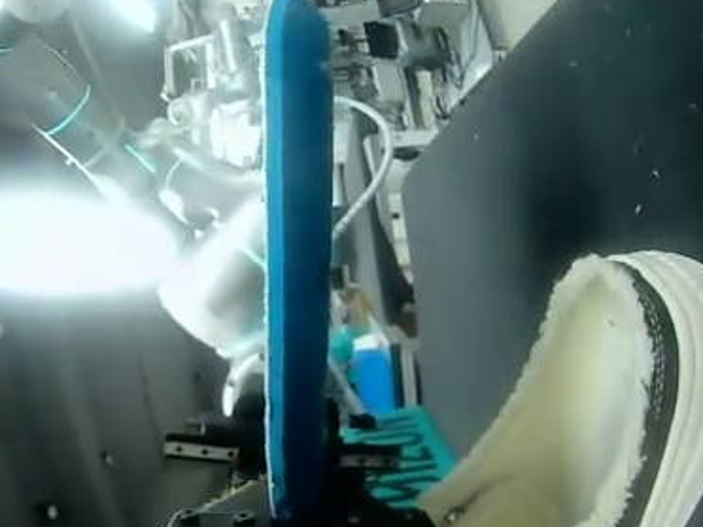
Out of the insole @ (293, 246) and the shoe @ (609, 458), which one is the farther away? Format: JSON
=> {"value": "shoe"}
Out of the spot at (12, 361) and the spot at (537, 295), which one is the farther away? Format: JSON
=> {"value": "spot at (12, 361)"}
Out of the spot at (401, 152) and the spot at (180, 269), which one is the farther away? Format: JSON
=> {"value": "spot at (401, 152)"}
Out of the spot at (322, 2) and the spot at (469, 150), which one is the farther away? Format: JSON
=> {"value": "spot at (322, 2)"}
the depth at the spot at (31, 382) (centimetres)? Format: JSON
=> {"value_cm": 223.2}
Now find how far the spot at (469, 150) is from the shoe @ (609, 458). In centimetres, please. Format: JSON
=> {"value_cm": 28.5}
